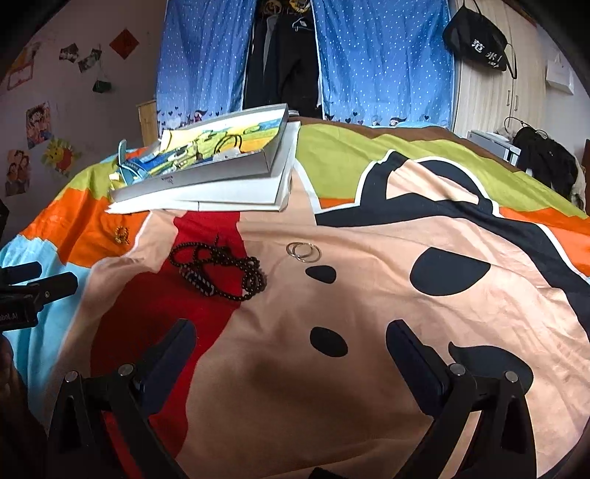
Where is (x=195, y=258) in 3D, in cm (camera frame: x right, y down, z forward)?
(-11.7, 0.3, 25.9)

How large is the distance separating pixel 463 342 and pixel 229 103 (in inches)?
49.29

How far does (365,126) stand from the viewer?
1.452ft

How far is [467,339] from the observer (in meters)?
0.148

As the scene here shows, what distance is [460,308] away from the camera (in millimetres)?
181

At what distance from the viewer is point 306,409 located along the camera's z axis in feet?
0.373

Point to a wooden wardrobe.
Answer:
(494, 96)

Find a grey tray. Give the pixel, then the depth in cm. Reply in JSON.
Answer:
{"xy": [207, 177], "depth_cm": 30.4}

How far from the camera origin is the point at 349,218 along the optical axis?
0.940 feet

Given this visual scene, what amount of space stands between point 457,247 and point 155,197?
1.464ft

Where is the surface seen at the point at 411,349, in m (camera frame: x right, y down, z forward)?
(0.051, 0.039, 0.080)

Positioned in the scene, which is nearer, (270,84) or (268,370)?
(268,370)

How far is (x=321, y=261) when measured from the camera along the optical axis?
0.748ft

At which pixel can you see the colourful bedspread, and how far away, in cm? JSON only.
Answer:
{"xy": [406, 276], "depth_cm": 21.1}

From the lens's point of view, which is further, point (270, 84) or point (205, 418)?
point (270, 84)

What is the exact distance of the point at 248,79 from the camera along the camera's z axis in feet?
2.832

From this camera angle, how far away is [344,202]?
0.307 metres

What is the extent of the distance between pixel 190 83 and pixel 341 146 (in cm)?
116.2

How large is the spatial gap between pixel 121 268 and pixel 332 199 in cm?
29.3

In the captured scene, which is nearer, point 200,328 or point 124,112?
point 200,328
